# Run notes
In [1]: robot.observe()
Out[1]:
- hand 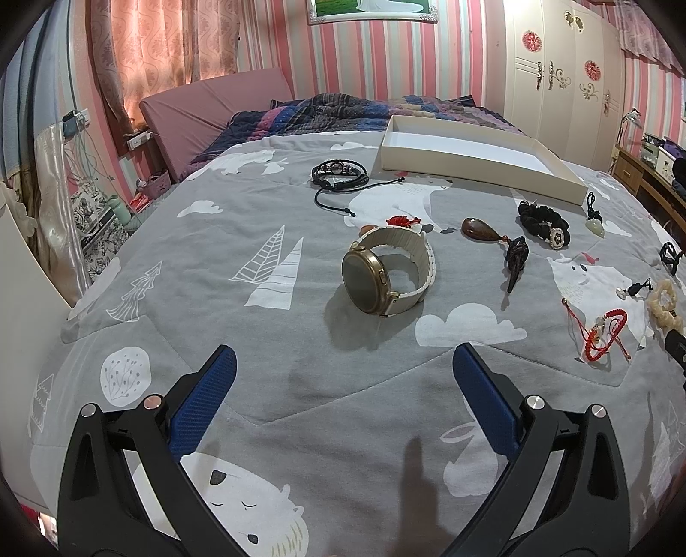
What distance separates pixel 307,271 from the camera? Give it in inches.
around 8.2 inches

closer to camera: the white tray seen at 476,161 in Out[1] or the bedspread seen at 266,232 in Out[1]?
the bedspread

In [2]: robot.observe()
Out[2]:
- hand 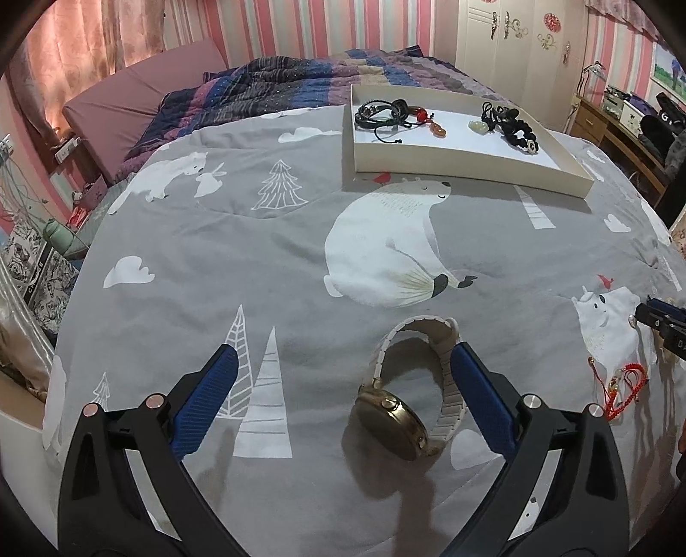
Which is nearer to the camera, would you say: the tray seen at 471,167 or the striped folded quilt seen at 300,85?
the tray

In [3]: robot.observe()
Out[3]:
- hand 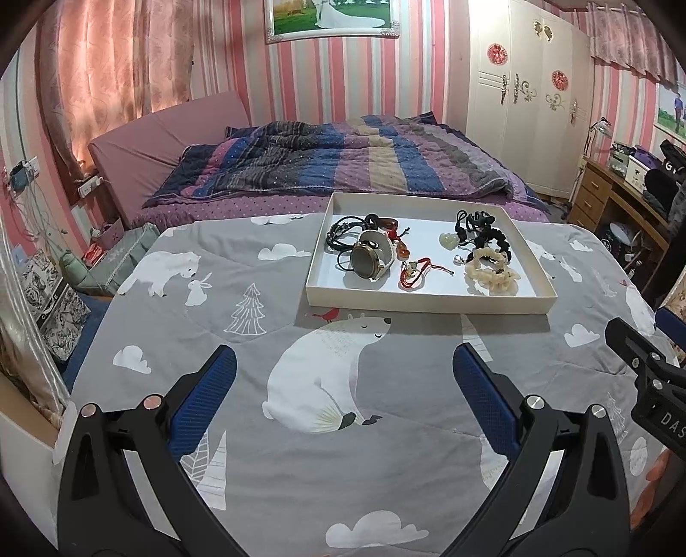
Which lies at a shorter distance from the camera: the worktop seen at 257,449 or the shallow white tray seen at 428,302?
the worktop

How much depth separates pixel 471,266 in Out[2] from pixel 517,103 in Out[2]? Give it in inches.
around 63.3 inches

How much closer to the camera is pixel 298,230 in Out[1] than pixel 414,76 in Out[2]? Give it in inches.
37.8 inches

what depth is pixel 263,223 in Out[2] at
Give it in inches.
around 8.5 inches

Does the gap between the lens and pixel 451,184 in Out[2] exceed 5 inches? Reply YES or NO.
YES

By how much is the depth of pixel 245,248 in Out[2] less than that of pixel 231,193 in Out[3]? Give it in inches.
37.9 inches

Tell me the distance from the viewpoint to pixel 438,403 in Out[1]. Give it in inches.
around 5.0 inches

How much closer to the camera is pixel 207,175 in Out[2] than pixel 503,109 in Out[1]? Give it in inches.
57.0 inches

